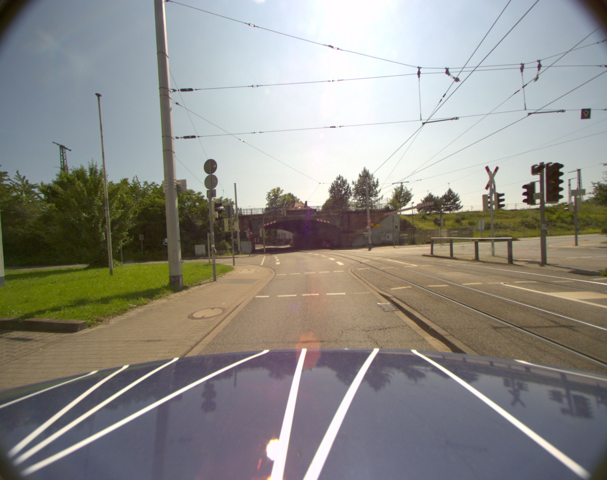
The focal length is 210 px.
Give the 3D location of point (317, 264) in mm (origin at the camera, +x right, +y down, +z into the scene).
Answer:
(843, 1391, 13804)

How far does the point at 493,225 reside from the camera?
1630 inches

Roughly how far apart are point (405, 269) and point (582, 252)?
1159 centimetres

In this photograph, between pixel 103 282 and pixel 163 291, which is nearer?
pixel 163 291

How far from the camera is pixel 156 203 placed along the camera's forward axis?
24927mm

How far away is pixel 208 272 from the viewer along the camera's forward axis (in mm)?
10157

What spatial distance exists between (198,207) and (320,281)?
887 inches

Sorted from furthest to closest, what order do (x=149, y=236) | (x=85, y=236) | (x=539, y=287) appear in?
(x=149, y=236)
(x=85, y=236)
(x=539, y=287)

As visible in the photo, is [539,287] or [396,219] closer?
[539,287]

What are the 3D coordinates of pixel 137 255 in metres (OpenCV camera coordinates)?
(-18.30, 1.40, 23.31)

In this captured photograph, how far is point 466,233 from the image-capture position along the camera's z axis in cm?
3010

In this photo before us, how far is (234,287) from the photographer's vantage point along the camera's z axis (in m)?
7.86

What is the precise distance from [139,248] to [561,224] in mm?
67994

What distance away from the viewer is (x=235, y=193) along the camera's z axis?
28028 mm

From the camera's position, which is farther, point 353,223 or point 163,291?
point 353,223

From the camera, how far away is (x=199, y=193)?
89.7ft

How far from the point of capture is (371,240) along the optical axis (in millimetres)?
34243

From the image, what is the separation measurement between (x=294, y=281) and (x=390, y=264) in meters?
5.98

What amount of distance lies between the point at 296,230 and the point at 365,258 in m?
37.2

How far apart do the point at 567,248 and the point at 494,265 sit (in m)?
10.3

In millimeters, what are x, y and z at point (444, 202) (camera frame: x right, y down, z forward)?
(44411, -12642, 67710)

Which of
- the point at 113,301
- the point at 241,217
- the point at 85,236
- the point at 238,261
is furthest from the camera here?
the point at 241,217

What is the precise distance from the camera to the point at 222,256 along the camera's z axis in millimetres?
25486
